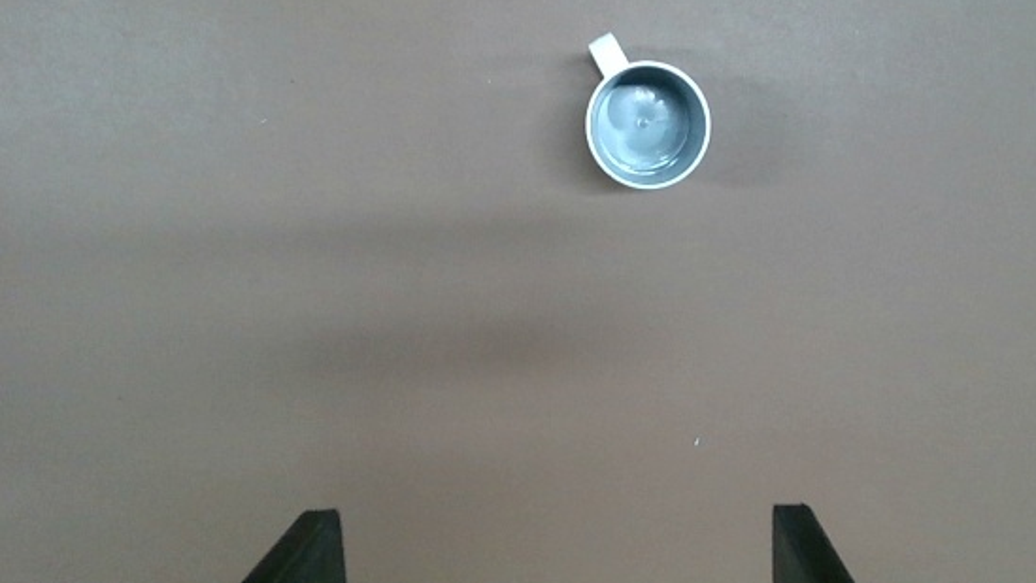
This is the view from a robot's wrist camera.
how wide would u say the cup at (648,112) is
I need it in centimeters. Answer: 9.0 cm
